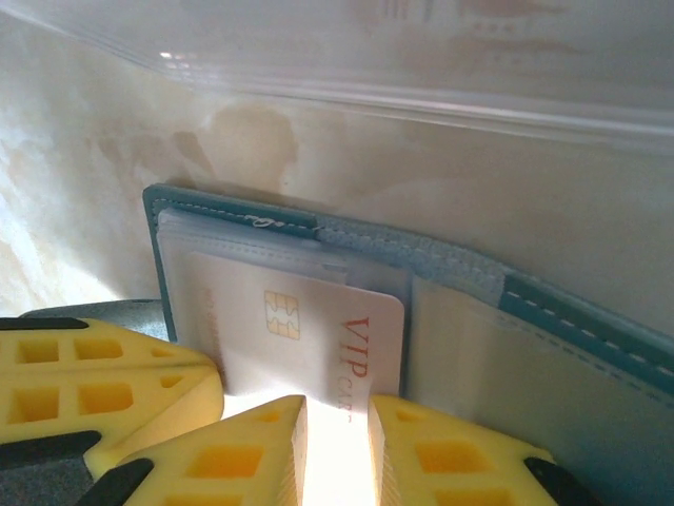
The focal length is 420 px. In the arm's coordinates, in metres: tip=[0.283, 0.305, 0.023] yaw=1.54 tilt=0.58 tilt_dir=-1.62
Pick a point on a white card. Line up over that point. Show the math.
White card: at (305, 327)
Spot straight below the gripper: (345, 408)
Offset right in the picture ≈ -0.011 m
Offset up in the picture ≈ 0.019 m
Picture right, in the arm's axes = (cos(yaw), sin(yaw)) = (cos(1.54), sin(1.54)) = (0.031, 1.000)
Picture up, in the arm's axes = (-sin(yaw), cos(yaw)) = (-1.000, 0.031)
Move = offset right · picture right + offset up · picture up = -0.011 · (0.031, 1.000) + 0.019 · (-1.000, 0.031) = (-0.019, -0.010) m
Goal = tip + move = (0.283, 0.305) + (-0.019, -0.010) = (0.264, 0.295) m
Length of the move = √((-0.019)² + (-0.010)²) = 0.021 m
Lined up to begin with (within 0.02 m)? 0.021 ≥ 0.02, so no
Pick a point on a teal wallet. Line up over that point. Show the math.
Teal wallet: at (442, 264)
Spot straight below the gripper: (345, 408)
Offset right in the picture ≈ 0.016 m
Offset up in the picture ≈ 0.038 m
Picture right, in the arm's axes = (cos(yaw), sin(yaw)) = (cos(1.54), sin(1.54)) = (0.031, 1.000)
Picture up, in the arm's axes = (-sin(yaw), cos(yaw)) = (-1.000, 0.031)
Move = offset right · picture right + offset up · picture up = 0.016 · (0.031, 1.000) + 0.038 · (-1.000, 0.031) = (-0.038, 0.017) m
Goal = tip + move = (0.283, 0.305) + (-0.038, 0.017) = (0.245, 0.322) m
Length of the move = √((-0.038)² + 0.017²) = 0.042 m
Lined up to begin with (within 0.02 m)? 0.042 ≥ 0.02, so no
